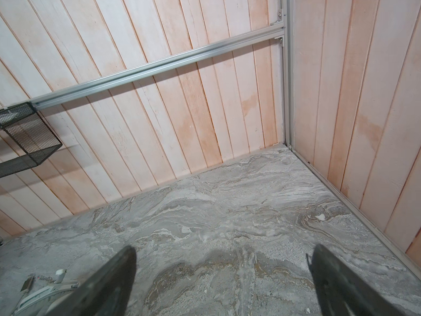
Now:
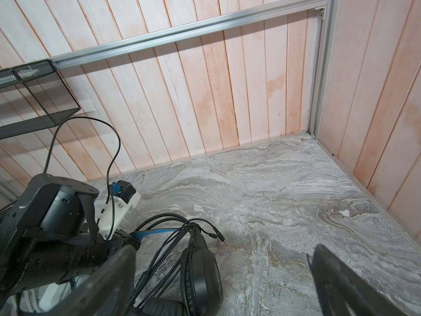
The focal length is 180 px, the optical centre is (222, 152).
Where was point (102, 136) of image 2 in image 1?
[86, 169]
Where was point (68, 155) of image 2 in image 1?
[51, 191]
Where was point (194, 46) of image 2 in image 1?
[171, 76]
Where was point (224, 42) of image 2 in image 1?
[198, 71]
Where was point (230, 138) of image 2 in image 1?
[213, 157]
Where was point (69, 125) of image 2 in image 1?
[51, 161]
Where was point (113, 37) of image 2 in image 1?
[92, 76]
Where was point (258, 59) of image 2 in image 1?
[231, 83]
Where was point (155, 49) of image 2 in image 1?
[134, 83]
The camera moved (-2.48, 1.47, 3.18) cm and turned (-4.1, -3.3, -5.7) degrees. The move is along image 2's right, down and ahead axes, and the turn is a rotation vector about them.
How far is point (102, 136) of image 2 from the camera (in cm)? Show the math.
Same point in image 1: (86, 169)
Lens distortion: small
With the camera's turn undone = (86, 169) rotated by (4.1, 3.3, 5.7) degrees = (101, 143)
Parallax in y = 143 − 136 = 7 px, too small to triangulate
Estimated depth ≈ 64.2 cm
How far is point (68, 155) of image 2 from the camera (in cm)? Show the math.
Same point in image 1: (51, 191)
Lens distortion: small
With the camera's turn undone = (51, 191) rotated by (4.1, 3.3, 5.7) degrees = (69, 161)
Parallax in y = 161 − 155 = 6 px, too small to triangulate
Estimated depth ≈ 66.4 cm
